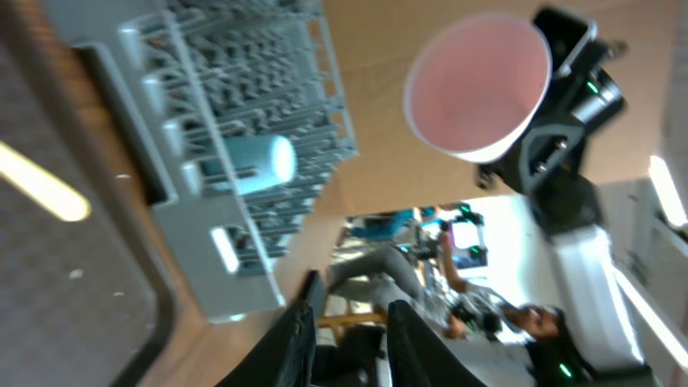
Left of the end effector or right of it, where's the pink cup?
right
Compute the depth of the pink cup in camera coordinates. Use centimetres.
21.7cm
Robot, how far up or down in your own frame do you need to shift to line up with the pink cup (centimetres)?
up 4.5cm
